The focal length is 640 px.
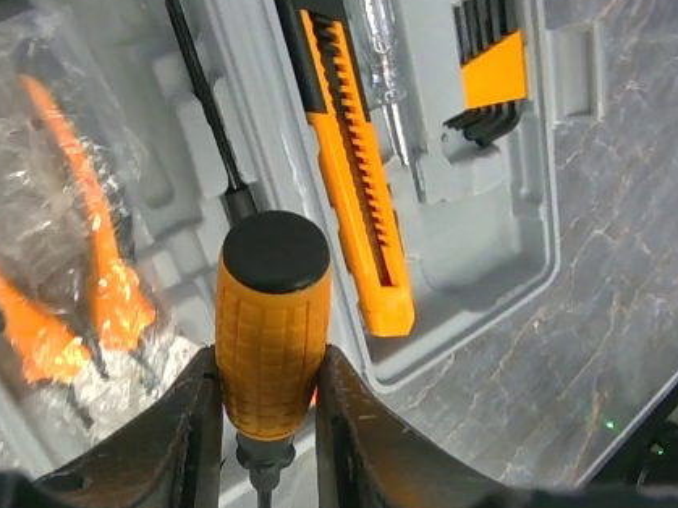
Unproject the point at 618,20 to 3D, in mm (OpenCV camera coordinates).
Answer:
(140, -117, 335)

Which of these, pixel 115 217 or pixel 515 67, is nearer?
pixel 115 217

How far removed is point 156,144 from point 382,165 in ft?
0.29

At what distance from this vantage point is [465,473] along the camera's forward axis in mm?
77

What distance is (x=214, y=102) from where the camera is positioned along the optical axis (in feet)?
0.67

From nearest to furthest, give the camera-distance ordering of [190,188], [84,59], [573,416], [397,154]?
[84,59], [190,188], [397,154], [573,416]

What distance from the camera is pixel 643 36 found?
350 mm

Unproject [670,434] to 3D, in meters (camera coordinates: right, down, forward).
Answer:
(0.240, 0.132, 0.478)

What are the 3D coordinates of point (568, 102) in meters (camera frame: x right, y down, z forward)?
(0.098, -0.065, 0.284)

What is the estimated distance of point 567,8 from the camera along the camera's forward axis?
31.2 cm

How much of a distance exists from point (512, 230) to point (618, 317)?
0.14 metres

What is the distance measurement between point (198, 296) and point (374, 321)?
8.0 cm

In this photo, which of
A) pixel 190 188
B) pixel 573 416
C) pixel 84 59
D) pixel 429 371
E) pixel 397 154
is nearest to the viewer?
pixel 84 59

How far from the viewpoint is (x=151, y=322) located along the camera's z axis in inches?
8.06

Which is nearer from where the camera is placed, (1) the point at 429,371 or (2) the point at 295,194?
(2) the point at 295,194

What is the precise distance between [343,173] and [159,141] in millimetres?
68

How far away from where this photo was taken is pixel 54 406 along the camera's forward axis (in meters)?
0.19

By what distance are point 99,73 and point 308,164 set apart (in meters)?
0.08

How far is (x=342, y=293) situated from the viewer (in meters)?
0.25

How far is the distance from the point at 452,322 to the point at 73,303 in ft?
0.57

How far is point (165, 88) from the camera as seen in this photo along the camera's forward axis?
7.85 inches

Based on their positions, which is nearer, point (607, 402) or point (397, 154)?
point (397, 154)

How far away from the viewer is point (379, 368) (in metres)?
0.28
